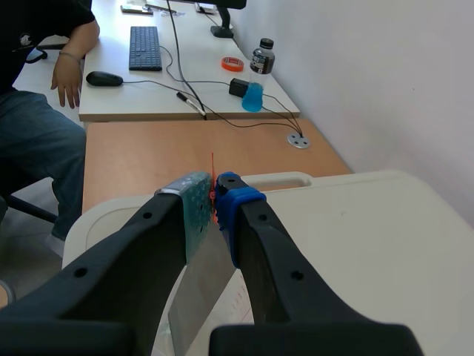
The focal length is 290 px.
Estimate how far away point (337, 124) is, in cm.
88.5
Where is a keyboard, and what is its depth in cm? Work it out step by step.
Position in the image: (145, 55)
Edge pixels: (129, 48), (159, 48)
Size in the image = 159 - 129 = 30 px
Real size ≈ 11.0 cm
Distance from the camera = focal length · real size / size in the image = 290 · 11.0 / 30 = 106.3 cm
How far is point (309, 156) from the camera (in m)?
0.851
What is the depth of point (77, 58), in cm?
98.3
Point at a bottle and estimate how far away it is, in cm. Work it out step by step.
Position in the image: (262, 62)
Edge pixels: (250, 111), (268, 39)
Size in the image = √((268 - 250)² + (111 - 39)²) = 74 px
Real size ≈ 22.6 cm
Distance from the camera = focal length · real size / size in the image = 290 · 22.6 / 74 = 88.6 cm
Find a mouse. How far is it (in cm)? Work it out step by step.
Position in the image: (96, 78)
Edge pixels: (86, 78), (122, 78)
Size in the image = 122 - 86 = 36 px
Real size ≈ 10.6 cm
Distance from the camera = focal length · real size / size in the image = 290 · 10.6 / 36 = 85.4 cm
